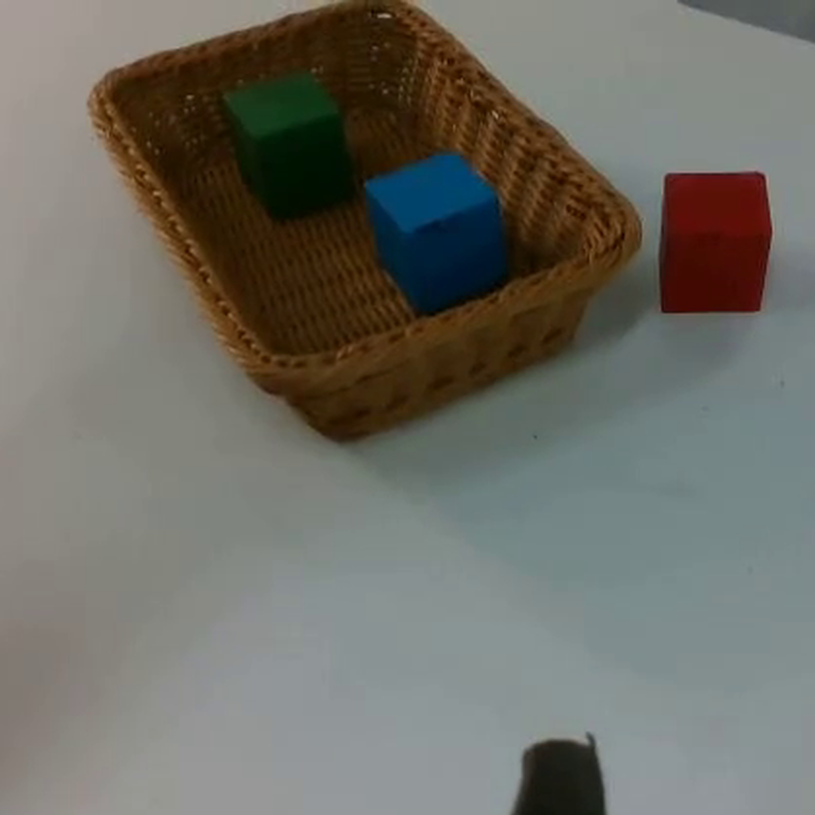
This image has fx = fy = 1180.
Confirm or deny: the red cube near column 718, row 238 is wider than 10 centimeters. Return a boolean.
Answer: false
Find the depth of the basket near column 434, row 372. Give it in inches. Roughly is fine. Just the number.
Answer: 21
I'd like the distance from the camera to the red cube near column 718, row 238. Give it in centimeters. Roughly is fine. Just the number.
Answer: 56
